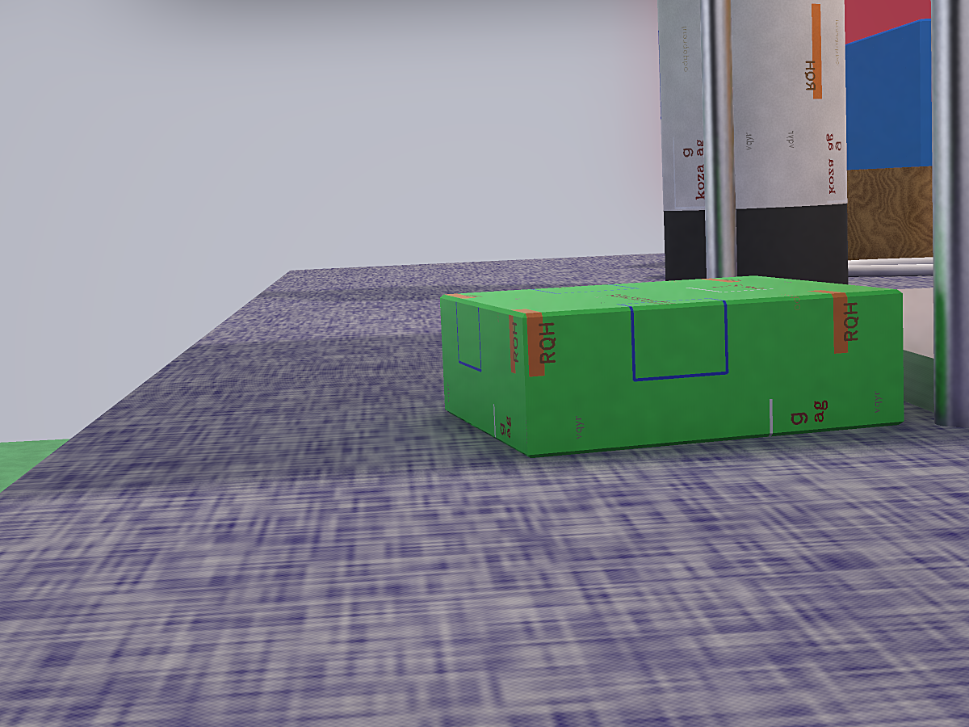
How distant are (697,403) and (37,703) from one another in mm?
167

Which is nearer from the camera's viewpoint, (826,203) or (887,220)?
(826,203)

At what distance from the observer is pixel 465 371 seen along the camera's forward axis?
33.0 centimetres

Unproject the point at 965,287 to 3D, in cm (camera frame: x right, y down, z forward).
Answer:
(9.7, -1.5, 29.8)

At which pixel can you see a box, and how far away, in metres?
(672, 362), 0.292 metres

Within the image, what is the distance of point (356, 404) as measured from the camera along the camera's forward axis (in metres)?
0.374

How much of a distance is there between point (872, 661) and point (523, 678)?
37 millimetres

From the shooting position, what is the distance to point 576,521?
9.08 inches

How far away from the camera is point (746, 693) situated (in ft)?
0.490

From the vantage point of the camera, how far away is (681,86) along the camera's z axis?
0.688m

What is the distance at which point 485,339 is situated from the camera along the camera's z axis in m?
0.311

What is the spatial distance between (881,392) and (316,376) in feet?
0.612

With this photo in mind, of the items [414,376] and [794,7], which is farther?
[794,7]

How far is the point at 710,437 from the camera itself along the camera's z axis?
29.6 centimetres

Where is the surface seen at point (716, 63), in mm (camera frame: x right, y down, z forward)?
(79, -103, 503)

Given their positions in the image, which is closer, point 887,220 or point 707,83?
point 707,83

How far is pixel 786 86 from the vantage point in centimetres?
66.9

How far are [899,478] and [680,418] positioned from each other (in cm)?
5.3
